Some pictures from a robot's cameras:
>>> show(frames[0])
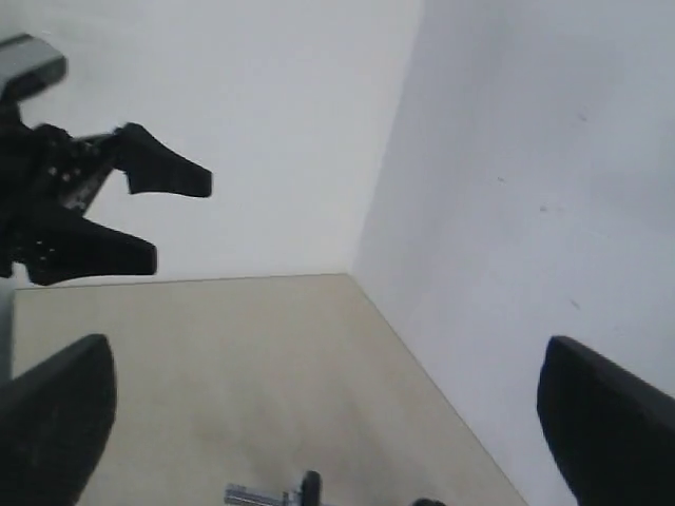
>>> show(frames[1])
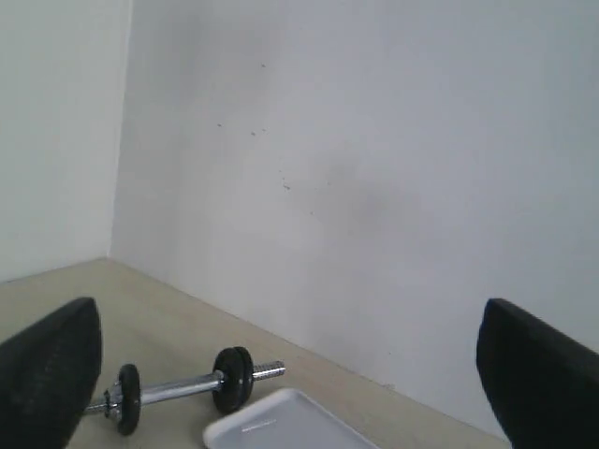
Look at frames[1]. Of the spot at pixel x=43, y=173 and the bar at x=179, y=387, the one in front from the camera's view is the bar at x=179, y=387.
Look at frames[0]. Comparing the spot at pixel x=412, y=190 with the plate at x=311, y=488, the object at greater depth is the spot at pixel x=412, y=190.
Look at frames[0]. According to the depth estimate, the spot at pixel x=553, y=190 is 775 millimeters from the camera.
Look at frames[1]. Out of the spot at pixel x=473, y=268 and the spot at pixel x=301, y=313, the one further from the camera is the spot at pixel x=301, y=313.
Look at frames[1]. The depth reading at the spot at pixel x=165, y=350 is 877 millimeters.
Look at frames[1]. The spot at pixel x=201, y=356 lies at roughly 873 millimeters from the camera.
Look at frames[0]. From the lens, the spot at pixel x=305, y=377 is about 950 millimeters away.
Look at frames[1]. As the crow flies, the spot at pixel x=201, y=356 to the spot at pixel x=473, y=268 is 514 millimeters.
